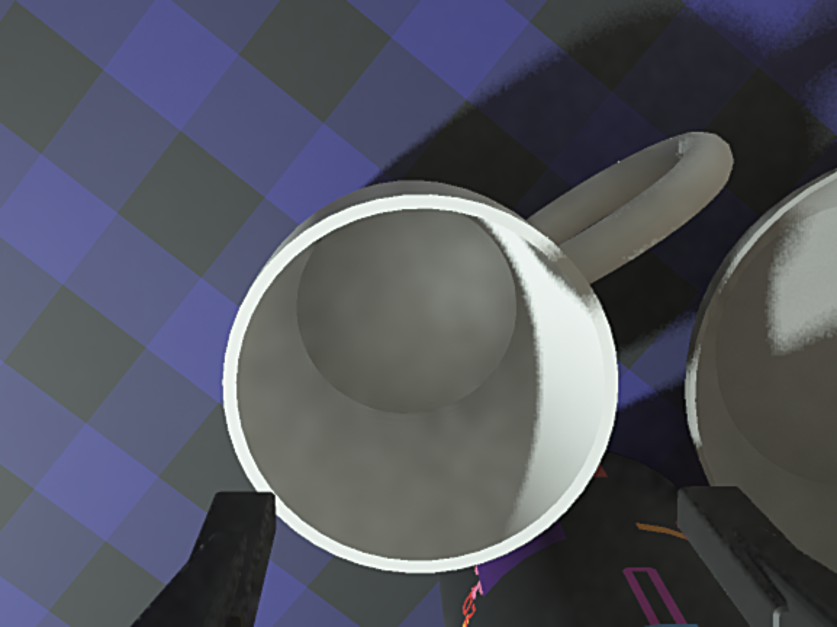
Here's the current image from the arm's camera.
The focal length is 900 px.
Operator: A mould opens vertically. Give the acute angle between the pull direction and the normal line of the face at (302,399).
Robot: 80 deg
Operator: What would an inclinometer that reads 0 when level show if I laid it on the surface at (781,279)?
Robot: 0 deg
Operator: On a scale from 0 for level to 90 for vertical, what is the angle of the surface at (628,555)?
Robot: 90 deg
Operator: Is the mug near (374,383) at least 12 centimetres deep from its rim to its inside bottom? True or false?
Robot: false
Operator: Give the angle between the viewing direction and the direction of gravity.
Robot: 15 deg
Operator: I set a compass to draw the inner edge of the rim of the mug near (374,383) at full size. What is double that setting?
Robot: 7 centimetres
